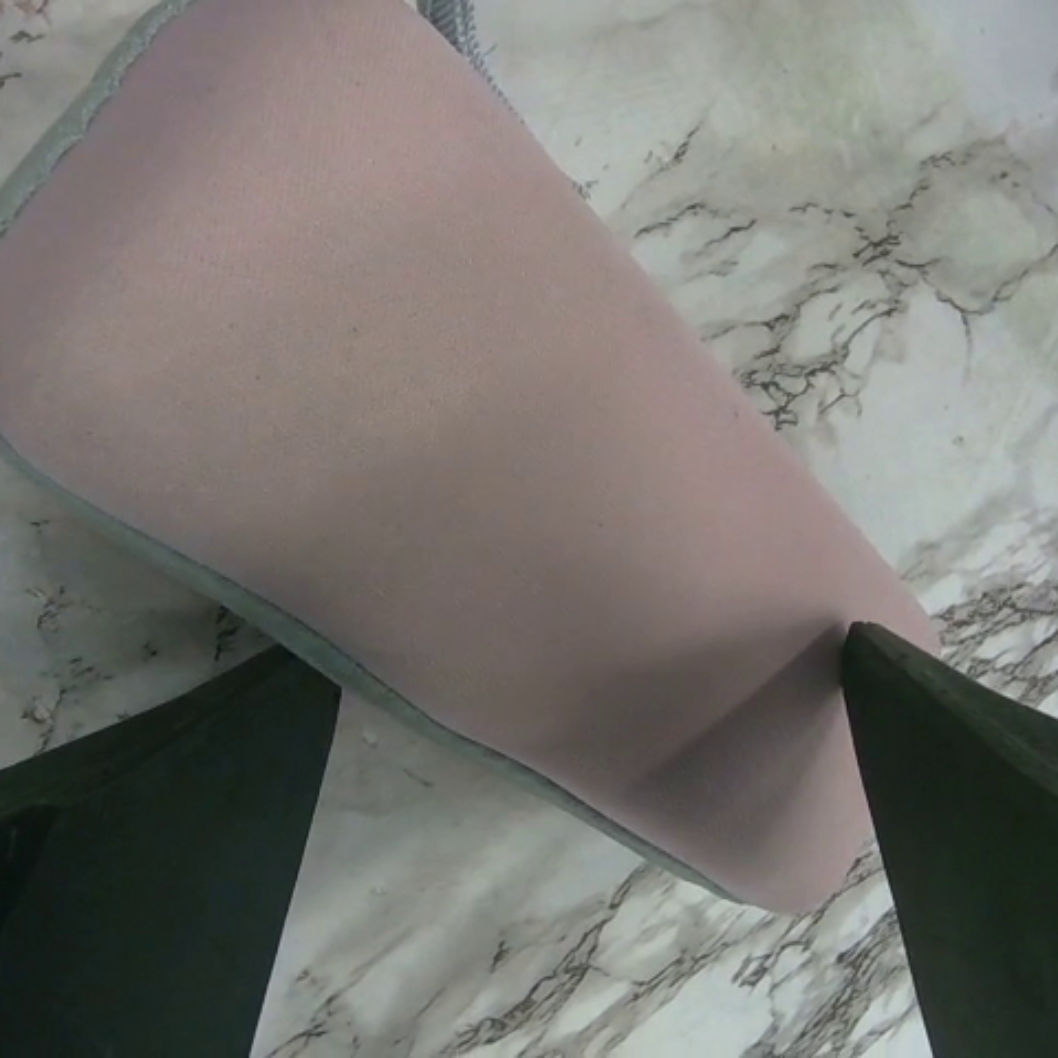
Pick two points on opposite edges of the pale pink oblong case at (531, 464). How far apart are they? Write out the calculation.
True size: about 13.3 cm
Edge pixels: (62, 125), (837, 686)
Apparent size = sqrt((837 - 62)^2 + (686 - 125)^2) = 957 px
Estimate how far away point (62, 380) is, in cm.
9.3
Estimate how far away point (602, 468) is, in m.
0.12
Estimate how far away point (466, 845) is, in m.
0.19
